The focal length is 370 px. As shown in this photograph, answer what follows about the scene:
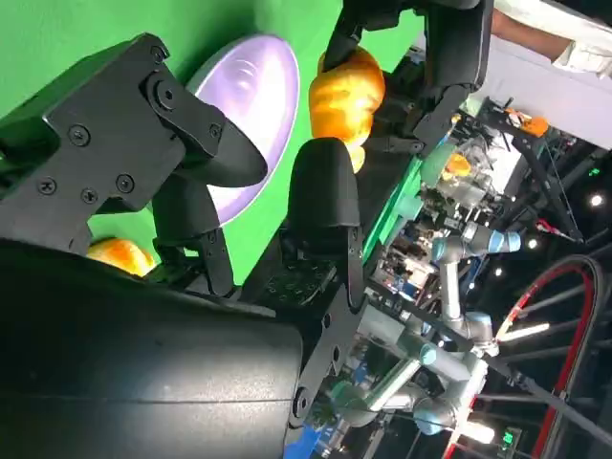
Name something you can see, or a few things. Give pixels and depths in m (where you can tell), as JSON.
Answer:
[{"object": "plate", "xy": [250, 116]}, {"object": "held roll", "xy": [347, 95], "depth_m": 0.220}]

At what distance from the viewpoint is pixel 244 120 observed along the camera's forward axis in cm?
33.2

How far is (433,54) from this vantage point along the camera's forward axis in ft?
0.714

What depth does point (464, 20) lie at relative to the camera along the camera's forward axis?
0.204 meters

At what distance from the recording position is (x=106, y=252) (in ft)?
0.844

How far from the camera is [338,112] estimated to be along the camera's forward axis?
0.222m

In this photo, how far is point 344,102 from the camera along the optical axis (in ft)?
0.725

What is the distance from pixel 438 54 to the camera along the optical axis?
0.216 m

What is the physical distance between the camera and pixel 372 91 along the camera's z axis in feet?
0.736
